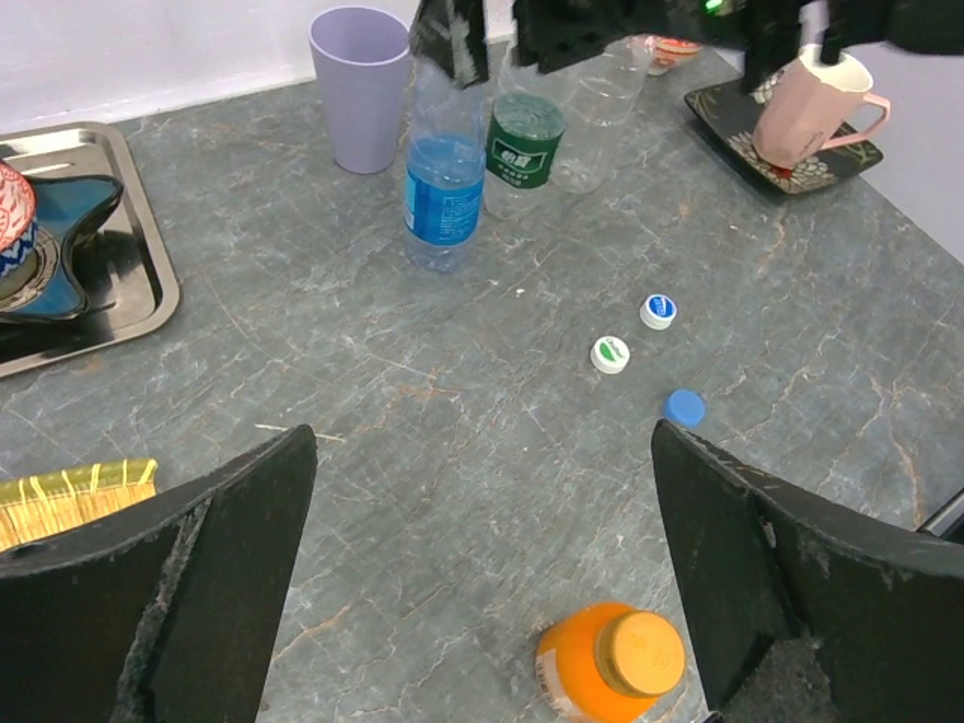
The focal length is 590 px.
Prompt: Along the approach axis, how far is the cap located at (610, 354) ahead of the jaws in centimetres? Tell me briefly.
Response: 24.9 centimetres in the pointing direction.

Prompt: Please report the left/right offset of the cap located at (610, 354) from the gripper. Answer in centimetres. Tell me briefly.
Response: Close to 10.5 centimetres right.

Prompt: How far in front of the tool tip does the bottle located at (446, 134) sit along the approach axis, ignoring sideways offset in centimetres? Tell me briefly.
Response: Still 30.7 centimetres.

Prompt: Looking at the gripper, is the bottle located at (446, 134) off to its left or its right? Tell me briefly.
Response: Hmm, left.

